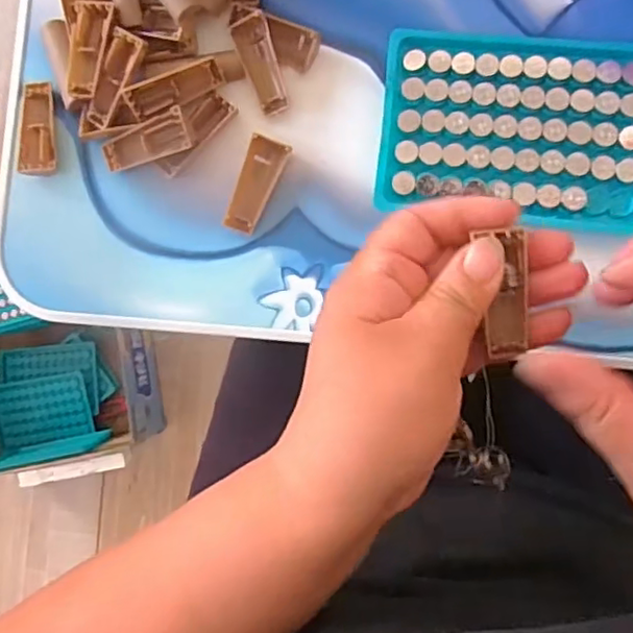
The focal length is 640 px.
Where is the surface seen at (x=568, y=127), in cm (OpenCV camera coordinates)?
(12.2, -9.2, 31.0)

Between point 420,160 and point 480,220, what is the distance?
73mm

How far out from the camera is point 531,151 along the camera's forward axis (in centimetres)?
30.8

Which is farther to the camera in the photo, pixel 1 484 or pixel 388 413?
pixel 1 484

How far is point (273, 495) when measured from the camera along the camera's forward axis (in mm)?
230

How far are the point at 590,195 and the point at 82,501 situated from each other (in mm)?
770

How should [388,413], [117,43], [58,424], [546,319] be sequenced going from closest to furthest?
[388,413] < [546,319] < [117,43] < [58,424]

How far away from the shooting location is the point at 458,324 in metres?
0.234

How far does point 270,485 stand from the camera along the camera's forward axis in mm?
233

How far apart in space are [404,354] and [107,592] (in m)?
0.137

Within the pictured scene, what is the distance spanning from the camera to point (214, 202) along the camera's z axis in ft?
1.065

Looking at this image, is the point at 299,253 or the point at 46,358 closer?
the point at 299,253

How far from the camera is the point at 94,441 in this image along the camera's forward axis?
74.8 centimetres

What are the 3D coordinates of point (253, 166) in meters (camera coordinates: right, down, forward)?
(-0.032, -0.077, 0.321)

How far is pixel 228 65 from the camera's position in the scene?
1.041ft

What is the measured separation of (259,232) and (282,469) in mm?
133

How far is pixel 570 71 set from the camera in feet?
1.015

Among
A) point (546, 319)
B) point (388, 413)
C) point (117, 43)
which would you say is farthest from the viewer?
point (117, 43)

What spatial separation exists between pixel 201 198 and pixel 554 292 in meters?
0.176

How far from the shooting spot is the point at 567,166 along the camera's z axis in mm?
308

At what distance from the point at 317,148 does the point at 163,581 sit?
0.206 meters

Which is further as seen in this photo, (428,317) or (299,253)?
(299,253)

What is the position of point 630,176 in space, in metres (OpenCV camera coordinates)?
(0.150, -0.067, 0.309)
